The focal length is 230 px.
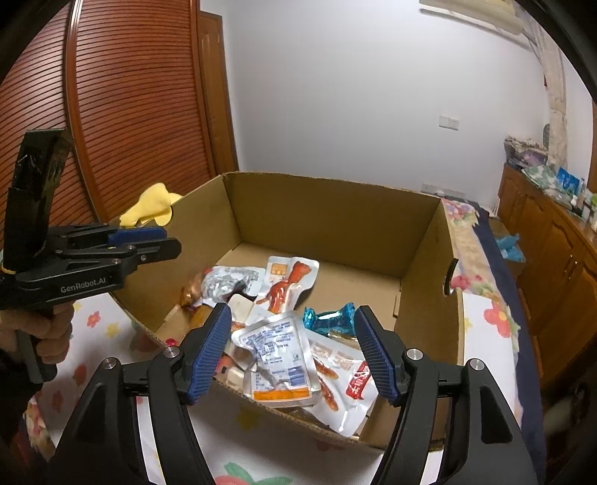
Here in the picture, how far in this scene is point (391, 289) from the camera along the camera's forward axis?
10.84 inches

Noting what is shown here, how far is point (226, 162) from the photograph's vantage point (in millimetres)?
2082

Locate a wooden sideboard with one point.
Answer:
(552, 238)

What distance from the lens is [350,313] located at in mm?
237

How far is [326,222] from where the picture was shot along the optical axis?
0.30 m

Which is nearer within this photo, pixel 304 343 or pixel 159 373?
pixel 159 373

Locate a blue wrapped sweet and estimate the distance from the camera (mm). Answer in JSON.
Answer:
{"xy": [330, 317], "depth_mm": 236}

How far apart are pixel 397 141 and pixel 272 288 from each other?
1.82 meters

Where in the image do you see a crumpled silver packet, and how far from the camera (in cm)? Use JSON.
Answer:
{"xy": [229, 281], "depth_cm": 26.9}

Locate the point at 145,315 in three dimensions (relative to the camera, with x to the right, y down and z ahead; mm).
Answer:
(-181, 84, 231)

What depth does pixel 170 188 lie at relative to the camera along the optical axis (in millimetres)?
967

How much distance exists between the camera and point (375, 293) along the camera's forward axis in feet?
0.90

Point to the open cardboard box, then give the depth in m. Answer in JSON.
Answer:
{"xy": [328, 220], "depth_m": 0.293}

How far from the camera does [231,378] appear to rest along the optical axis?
7.08 inches

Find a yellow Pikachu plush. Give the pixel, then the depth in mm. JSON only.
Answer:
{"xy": [150, 205], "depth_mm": 629}

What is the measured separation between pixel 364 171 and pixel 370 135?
13.09 inches

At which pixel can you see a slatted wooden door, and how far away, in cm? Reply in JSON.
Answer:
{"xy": [137, 111], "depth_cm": 67.0}

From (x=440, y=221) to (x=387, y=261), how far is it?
106 millimetres

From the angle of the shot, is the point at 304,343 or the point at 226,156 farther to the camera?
the point at 226,156

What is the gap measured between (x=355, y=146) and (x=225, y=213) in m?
1.75

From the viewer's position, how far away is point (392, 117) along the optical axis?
1.49 m

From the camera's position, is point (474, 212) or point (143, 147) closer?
point (143, 147)

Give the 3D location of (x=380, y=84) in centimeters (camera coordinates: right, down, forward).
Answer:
(68.0, -126.0, 136.2)
